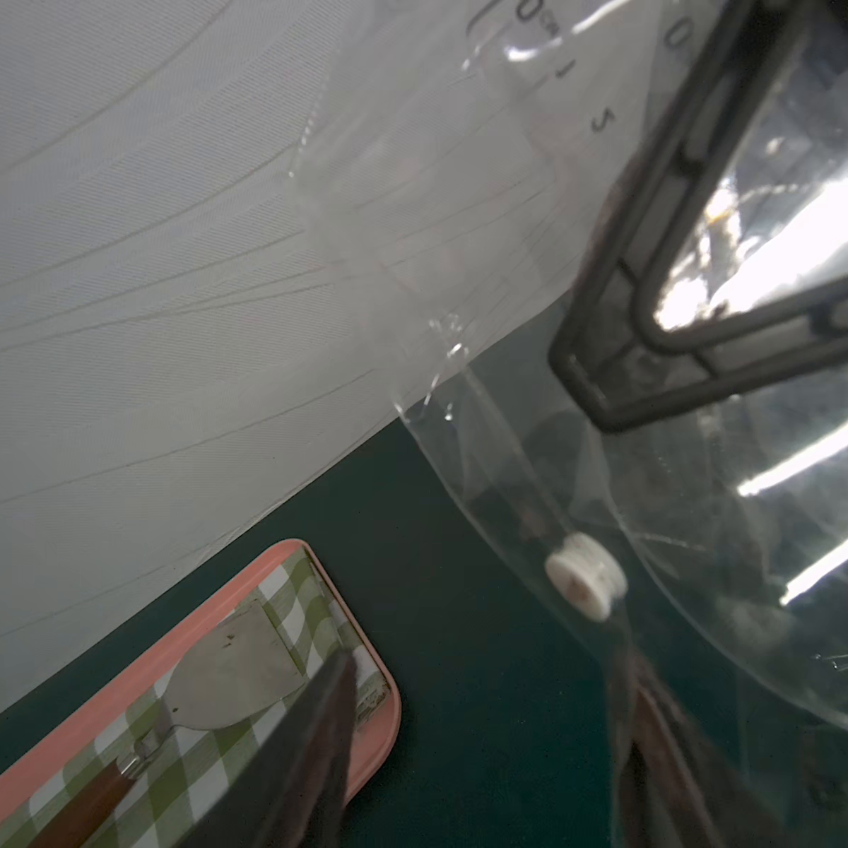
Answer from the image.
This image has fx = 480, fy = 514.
Aligning the claw with the grip plainly in the gripper's own frame takes twenty-five centimetres to the left and twenty-seven centimetres down.
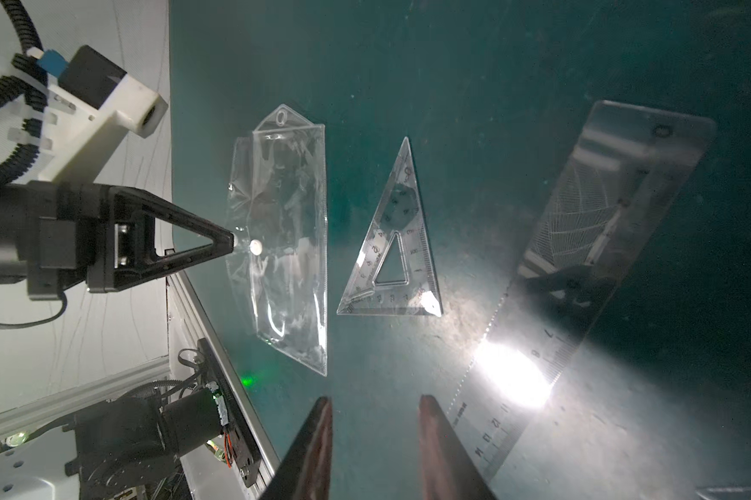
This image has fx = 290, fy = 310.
Aligning the claw with the ruler at column 639, row 148 in the gripper's own frame takes eight centimetres to the right and seven centimetres up.
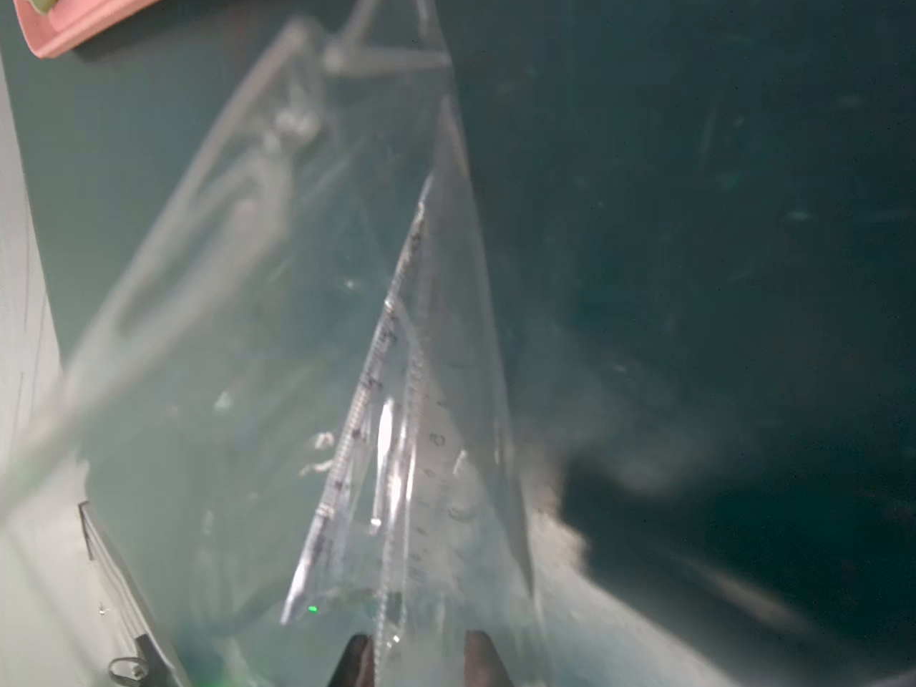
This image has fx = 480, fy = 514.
Aligning the claw with the pink tray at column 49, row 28 in the gripper's own frame takes nineteen centimetres to the left and thirteen centimetres up.
